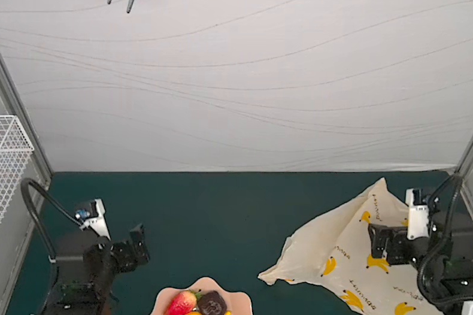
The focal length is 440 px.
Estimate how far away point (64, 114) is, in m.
1.105
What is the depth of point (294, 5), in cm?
90.5
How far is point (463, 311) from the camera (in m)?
0.619
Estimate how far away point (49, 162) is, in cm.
125.0
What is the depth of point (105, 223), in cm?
76.5
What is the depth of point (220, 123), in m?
1.125
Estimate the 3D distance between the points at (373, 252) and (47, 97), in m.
0.848
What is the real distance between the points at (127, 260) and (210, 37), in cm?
52.2
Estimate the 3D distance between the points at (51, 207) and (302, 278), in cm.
70.4
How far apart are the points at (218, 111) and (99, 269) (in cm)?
58.5
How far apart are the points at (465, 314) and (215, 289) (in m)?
0.488
